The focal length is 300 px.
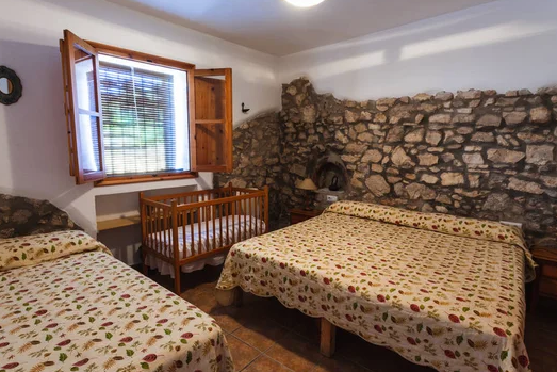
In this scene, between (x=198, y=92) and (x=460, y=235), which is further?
(x=198, y=92)

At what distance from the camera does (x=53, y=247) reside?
2.01 metres

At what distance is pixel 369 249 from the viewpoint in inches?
89.6

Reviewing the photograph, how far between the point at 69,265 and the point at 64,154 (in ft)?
3.36

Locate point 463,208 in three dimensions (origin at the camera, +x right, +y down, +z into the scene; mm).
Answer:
(1824, 223, 3050)

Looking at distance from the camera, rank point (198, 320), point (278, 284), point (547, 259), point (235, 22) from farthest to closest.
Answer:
1. point (235, 22)
2. point (547, 259)
3. point (278, 284)
4. point (198, 320)

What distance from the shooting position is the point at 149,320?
1313 millimetres

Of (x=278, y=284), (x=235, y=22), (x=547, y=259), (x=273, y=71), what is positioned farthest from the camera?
(x=273, y=71)

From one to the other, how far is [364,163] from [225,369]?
2.85 meters

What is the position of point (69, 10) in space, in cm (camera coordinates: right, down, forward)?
(-170, -143, 234)

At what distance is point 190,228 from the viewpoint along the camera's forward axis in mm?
2972

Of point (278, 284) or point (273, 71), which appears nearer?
point (278, 284)

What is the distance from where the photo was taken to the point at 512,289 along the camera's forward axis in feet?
5.46

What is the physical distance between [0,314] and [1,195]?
1172 mm

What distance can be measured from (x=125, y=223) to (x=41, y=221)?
67 cm

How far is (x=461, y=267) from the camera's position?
1986 mm

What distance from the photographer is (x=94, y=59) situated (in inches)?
94.1

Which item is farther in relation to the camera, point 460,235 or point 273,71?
point 273,71

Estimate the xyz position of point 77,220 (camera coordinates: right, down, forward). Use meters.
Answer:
(-1.75, 0.30, 2.48)

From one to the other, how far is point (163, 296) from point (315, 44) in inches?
136

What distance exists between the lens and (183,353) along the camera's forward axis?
45.0 inches

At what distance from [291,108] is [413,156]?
176 centimetres

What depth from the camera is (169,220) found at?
10.1 feet
